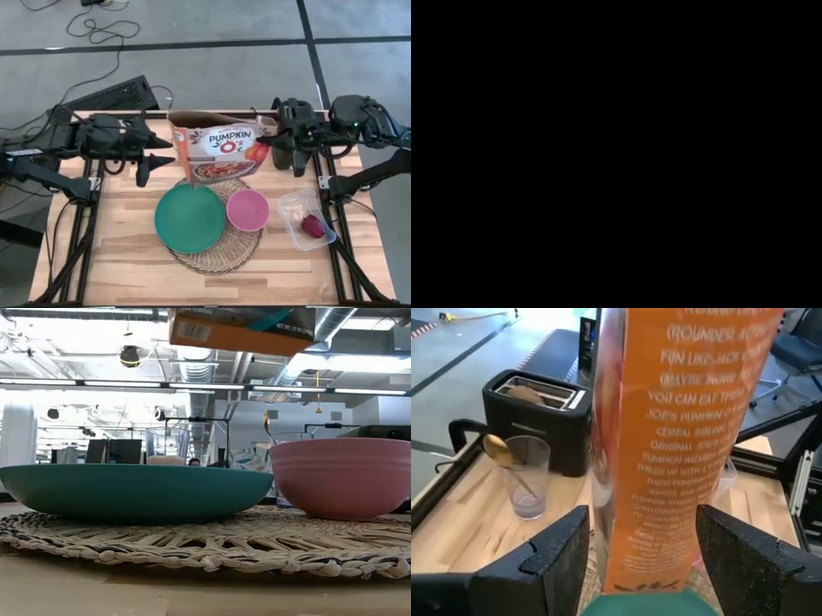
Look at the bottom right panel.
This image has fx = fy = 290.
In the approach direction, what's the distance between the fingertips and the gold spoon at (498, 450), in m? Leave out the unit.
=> 0.287
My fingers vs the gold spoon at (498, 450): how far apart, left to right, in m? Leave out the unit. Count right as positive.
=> -0.179
